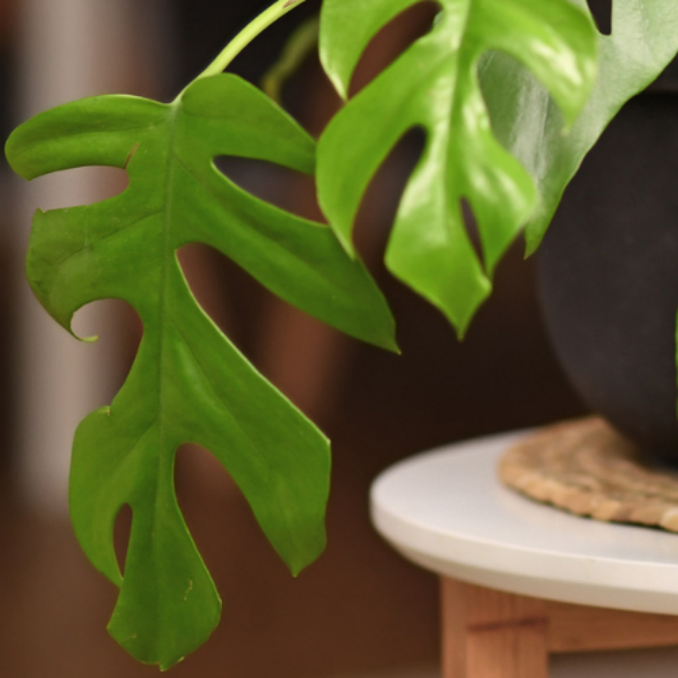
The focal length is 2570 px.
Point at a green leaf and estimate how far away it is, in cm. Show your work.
Location: (183, 337)
Endpoints: (179, 96), (196, 644)
Apparent size = √((196 − 179)² + (644 − 96)²) = 548 px
Real size ≈ 14.5 cm
Distance from the camera = focal length × real size / apparent size = 2570 × 14.5 / 548 = 68.0 cm
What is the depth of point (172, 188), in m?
0.679
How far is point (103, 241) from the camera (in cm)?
68.4
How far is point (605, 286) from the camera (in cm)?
78.8
